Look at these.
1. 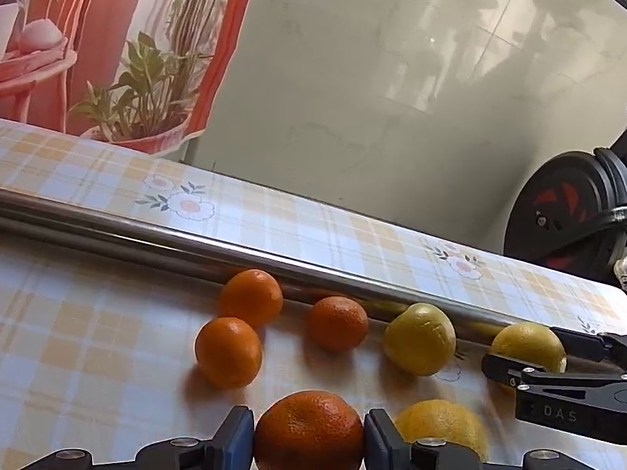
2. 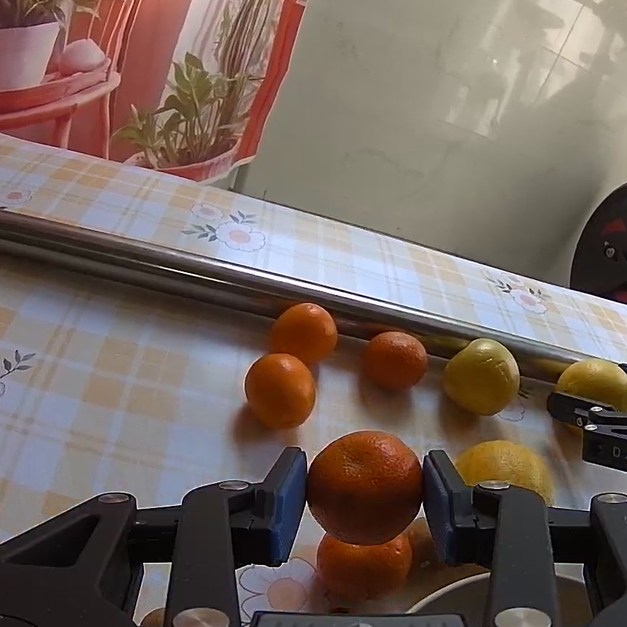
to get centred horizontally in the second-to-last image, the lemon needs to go left.
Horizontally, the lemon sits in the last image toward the right.
